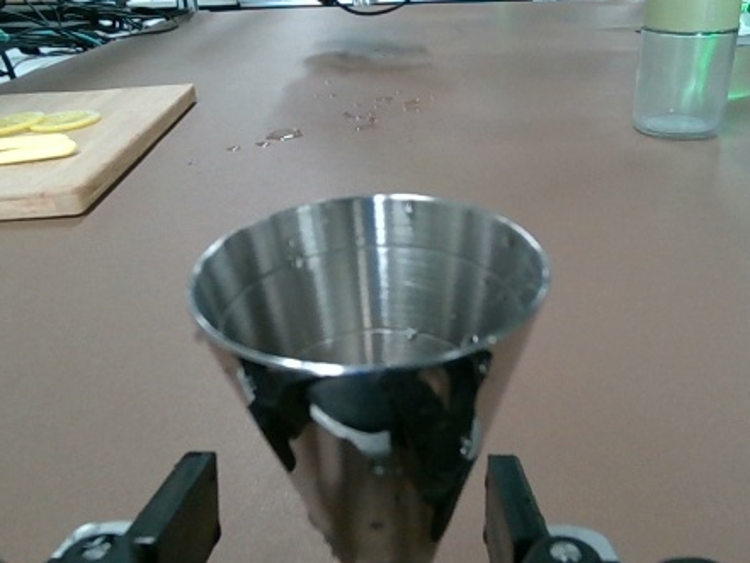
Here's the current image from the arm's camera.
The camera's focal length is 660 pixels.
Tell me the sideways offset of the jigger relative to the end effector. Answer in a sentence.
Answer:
That's 0.5 cm to the right.
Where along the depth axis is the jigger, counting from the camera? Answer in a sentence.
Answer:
The depth is 11.0 cm.
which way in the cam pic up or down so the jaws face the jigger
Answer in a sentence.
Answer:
Go up.
